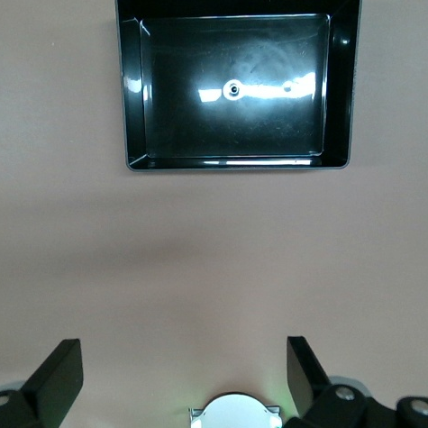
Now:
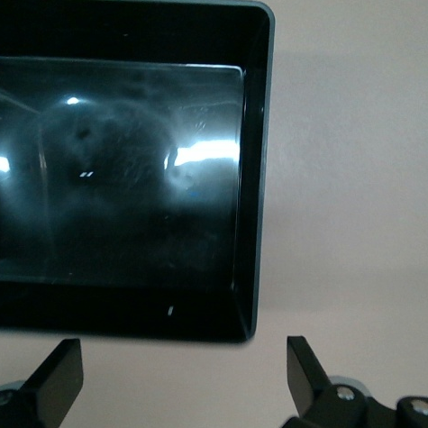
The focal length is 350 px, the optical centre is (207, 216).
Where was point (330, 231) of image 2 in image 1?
[381, 114]
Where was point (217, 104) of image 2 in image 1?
[313, 39]
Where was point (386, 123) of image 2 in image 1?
[418, 44]
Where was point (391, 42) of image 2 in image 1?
out of view
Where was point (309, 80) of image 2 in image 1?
[370, 19]
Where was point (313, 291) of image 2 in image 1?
[370, 153]
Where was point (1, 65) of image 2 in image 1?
[180, 23]
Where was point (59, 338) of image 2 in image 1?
[219, 191]
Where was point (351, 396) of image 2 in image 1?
on the gripper
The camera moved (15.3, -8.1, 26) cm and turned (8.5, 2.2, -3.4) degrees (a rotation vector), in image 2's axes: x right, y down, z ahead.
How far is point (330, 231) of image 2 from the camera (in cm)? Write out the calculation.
In image 1: (381, 114)
Lens distortion: small
Corrected for the turn = (381, 114) rotated by (-8.5, -2.2, 3.4) degrees = (364, 179)
Disparity in y = 179 - 231 = -52 px
Pixels from centre = 179 - 216 = -37 px
Depth = (focal length × move down - pixels from centre × move ahead) / disparity = (350 × (-8.1) - (-37) × 26) / (-52) = (-2835 - (-962)) / (-52) = -1873 / (-52) = 36.0 cm
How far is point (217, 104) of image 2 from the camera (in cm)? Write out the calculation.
In image 1: (313, 39)
Lens distortion: small
Corrected for the turn = (313, 39) rotated by (-8.5, -2.2, 3.4) degrees = (301, 107)
Disparity in x = 301 - 217 = 84 px
Pixels from centre = 301 - 207 = 94 px
Depth = (focal length × move right - pixels from centre × move ahead) / disparity = (350 × 15.3 - 94 × 26) / 84 = (5355 - 2444) / 84 = 2911 / 84 = 34.7 cm
